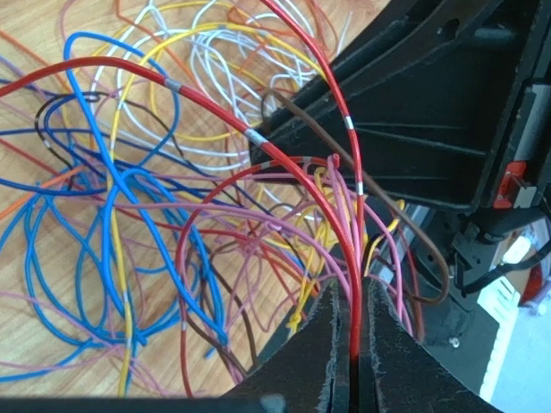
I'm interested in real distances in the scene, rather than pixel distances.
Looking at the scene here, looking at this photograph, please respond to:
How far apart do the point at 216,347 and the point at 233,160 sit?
0.121 meters

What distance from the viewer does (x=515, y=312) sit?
46.7 cm

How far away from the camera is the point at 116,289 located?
0.982ft

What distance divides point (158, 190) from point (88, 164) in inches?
1.49

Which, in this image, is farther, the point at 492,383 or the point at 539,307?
the point at 539,307

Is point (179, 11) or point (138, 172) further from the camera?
point (179, 11)

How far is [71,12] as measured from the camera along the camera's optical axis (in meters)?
0.352

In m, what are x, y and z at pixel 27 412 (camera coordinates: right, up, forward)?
(-0.014, -0.012, 0.035)

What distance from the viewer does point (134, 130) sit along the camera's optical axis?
34.3 centimetres

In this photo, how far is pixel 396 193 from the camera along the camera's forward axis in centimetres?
21.1

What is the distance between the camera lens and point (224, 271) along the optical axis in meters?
0.338

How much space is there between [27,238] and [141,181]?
2.53 inches

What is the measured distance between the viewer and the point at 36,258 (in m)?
0.286

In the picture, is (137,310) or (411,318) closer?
(137,310)

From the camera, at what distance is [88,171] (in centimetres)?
31.6

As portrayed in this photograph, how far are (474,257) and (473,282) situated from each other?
0.023 m

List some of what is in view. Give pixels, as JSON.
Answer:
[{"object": "red cable", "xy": [183, 91]}]

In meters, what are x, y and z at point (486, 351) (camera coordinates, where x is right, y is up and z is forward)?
(0.162, -0.112, 0.426)
